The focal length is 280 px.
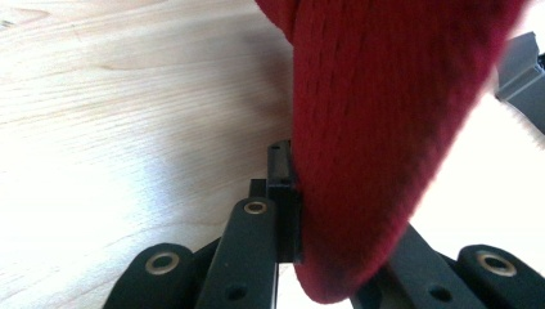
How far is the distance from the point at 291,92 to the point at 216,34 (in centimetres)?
6.6

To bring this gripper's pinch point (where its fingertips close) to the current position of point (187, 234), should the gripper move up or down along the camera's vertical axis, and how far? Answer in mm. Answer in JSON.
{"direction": "down", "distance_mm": 29}

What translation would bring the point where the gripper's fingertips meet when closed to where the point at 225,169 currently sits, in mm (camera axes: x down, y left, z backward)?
(0, 34, -33)

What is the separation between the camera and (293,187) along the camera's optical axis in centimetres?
8.6

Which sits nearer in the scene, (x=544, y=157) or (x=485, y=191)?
(x=485, y=191)

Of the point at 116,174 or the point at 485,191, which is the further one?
the point at 485,191

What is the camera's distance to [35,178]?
0.122 meters

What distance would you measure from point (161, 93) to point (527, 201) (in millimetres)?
246

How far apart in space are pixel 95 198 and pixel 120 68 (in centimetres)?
7.8

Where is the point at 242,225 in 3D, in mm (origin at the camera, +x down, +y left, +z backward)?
(17, 7, -68)

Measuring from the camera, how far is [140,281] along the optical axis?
0.175 ft

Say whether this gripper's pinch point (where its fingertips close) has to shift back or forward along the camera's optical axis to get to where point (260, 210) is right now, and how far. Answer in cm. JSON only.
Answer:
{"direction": "back", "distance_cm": 3.8}

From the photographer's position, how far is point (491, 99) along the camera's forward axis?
23.3cm

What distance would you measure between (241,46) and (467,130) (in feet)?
0.579

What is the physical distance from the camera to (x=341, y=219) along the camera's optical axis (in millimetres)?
68

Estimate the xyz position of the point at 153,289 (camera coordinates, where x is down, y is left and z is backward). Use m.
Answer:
(0.025, 0.022, -0.052)

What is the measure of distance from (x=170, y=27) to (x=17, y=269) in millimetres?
153

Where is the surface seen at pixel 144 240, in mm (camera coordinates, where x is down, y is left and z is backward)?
(37, 56, -121)

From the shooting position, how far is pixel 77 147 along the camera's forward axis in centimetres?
13.3

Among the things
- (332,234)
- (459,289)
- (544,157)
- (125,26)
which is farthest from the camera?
(544,157)

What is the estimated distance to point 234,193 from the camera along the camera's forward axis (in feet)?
0.463

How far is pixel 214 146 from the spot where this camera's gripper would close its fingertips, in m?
0.057

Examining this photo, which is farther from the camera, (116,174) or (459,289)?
(116,174)

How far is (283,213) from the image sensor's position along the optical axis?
0.085 m

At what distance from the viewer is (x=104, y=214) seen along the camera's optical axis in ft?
0.401

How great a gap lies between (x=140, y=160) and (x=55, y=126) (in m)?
0.044

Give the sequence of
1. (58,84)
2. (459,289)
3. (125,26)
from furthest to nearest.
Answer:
(125,26)
(58,84)
(459,289)
